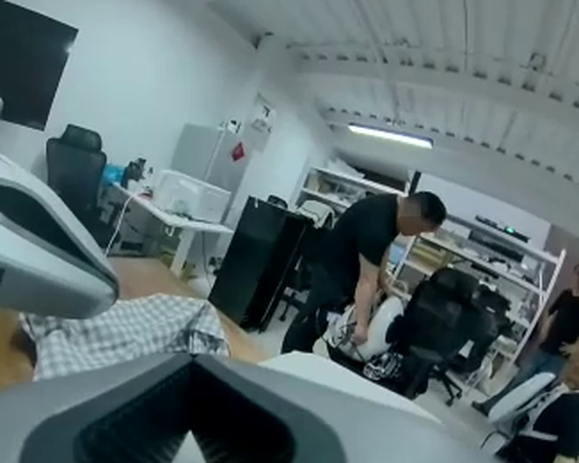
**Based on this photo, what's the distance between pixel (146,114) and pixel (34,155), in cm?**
97.2 cm.

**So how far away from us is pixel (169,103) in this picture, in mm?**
2077 mm.

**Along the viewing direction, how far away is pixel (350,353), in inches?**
55.4 in.

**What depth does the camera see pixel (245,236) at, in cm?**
187.6 cm.

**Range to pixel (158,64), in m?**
1.867 m.

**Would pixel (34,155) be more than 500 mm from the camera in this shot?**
Yes.

